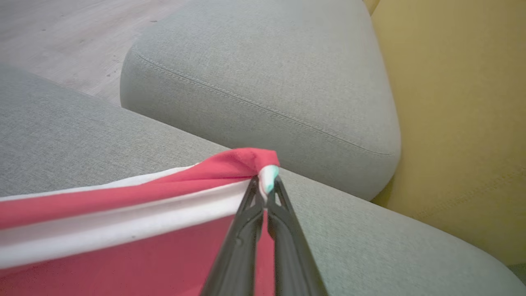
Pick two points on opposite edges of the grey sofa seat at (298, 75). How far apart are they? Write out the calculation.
Real size ≈ 49.8 cm
Edge pixels: (159, 22), (395, 112)
Size in pixels = √((395 - 159)² + (112 - 22)²) = 253 px
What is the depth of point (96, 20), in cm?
88.7
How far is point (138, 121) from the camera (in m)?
0.22
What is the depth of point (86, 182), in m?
0.15
